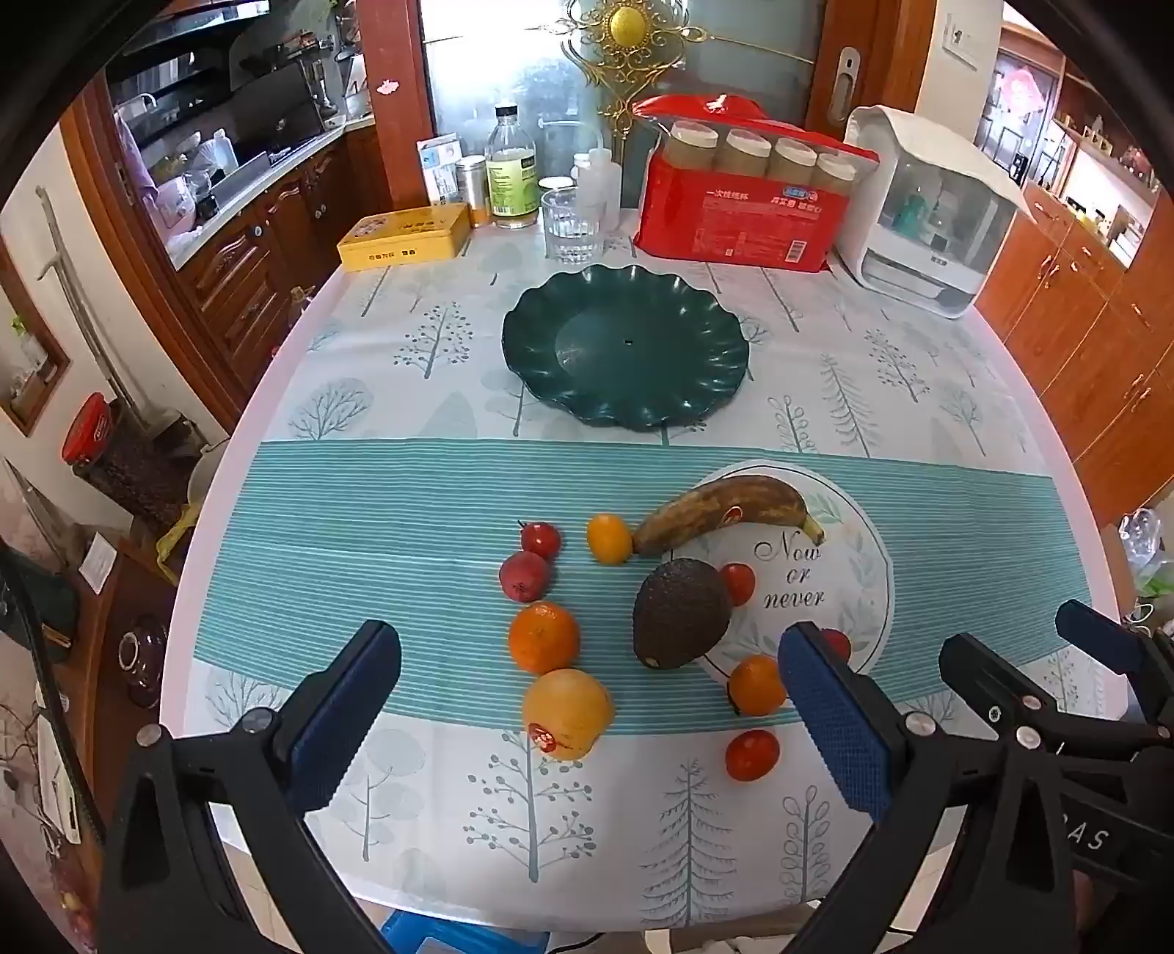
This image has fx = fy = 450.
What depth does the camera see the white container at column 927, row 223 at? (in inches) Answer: About 16.5 inches from the camera.
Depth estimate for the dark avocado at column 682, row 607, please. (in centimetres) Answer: Roughly 25.0 centimetres.
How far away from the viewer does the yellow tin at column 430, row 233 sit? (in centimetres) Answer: Estimated at 50.6 centimetres.
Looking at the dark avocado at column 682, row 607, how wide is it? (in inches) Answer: 2.3 inches or so.
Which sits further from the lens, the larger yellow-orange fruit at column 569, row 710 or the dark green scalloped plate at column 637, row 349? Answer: It would be the dark green scalloped plate.
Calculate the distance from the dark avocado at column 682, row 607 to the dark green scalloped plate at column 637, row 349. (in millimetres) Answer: Approximately 277 millimetres.
